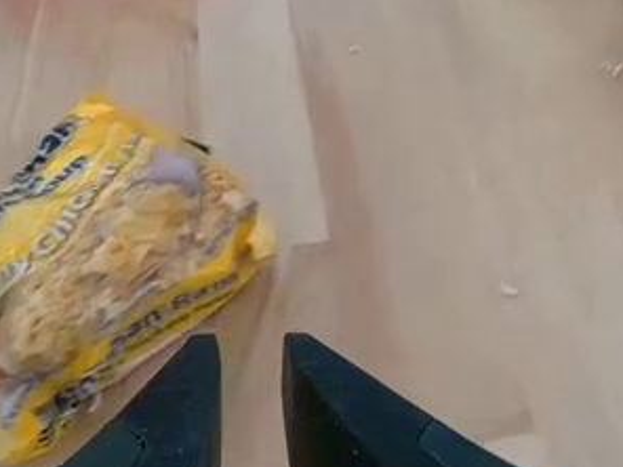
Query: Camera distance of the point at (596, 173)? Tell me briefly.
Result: Roughly 25.6 cm.
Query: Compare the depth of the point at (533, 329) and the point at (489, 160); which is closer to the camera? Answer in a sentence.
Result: The point at (533, 329) is in front.
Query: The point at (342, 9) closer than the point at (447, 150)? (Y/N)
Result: N
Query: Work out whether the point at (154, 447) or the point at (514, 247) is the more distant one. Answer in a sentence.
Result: It's the point at (514, 247).
